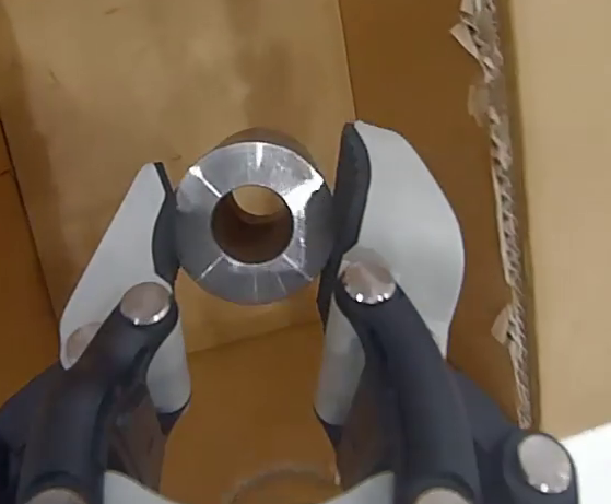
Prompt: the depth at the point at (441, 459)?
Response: roughly 7.3 centimeters

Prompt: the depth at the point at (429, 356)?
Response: roughly 8.5 centimeters

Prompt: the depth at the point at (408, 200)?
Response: roughly 10.7 centimeters

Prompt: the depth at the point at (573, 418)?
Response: roughly 25.5 centimeters

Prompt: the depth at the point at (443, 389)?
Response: roughly 8.2 centimeters

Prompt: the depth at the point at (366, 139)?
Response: roughly 11.7 centimeters

